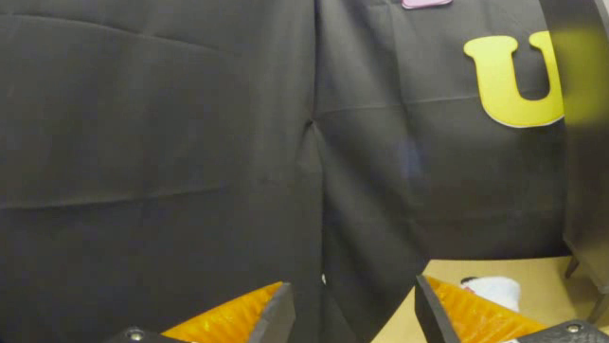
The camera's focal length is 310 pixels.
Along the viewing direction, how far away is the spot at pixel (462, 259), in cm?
89.0
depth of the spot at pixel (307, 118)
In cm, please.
101.9
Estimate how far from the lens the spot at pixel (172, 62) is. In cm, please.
63.2
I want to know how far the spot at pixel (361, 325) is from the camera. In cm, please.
118.2
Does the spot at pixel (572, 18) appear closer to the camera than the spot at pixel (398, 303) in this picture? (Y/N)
Y
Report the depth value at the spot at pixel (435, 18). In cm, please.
81.6
